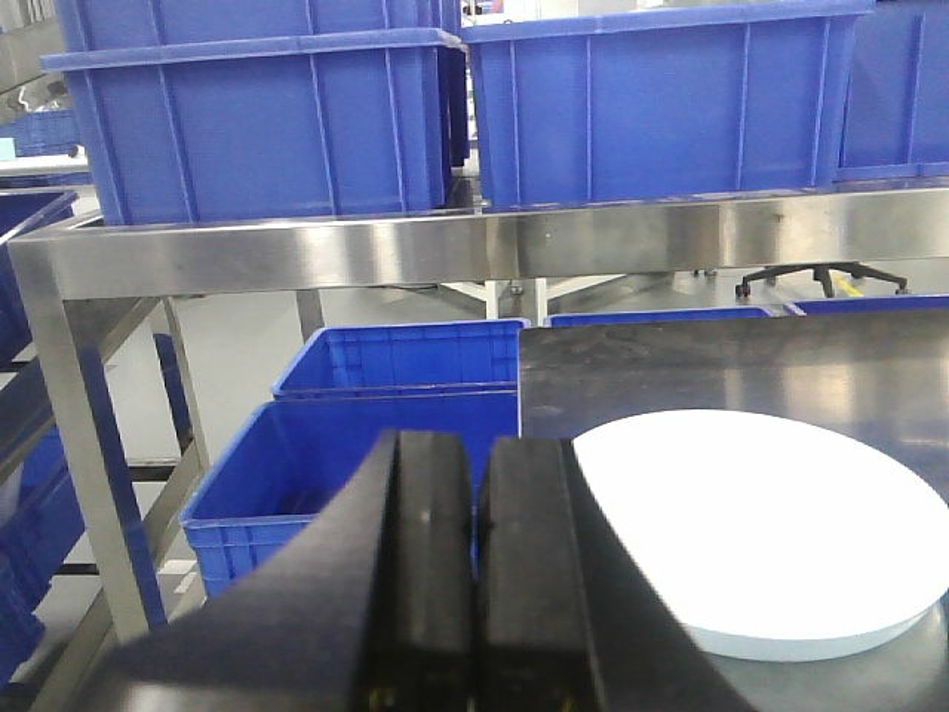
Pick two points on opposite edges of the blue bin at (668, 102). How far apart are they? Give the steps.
True size: about 32.2 cm
Edges: (477, 115), (846, 90)
Size in pixels = sqrt((846 - 477)^2 + (115 - 90)^2) = 370 px
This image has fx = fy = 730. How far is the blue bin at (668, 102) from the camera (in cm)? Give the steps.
Distance from the camera = focal length * true size / size in pixels = 730 * 32.2 / 370 = 63.5 cm
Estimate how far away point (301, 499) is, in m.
1.189
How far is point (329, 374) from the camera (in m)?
1.453
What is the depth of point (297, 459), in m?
1.200
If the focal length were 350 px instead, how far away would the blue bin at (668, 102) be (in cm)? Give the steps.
Distance from the camera = focal length * true size / size in pixels = 350 * 32.2 / 370 = 30.5 cm
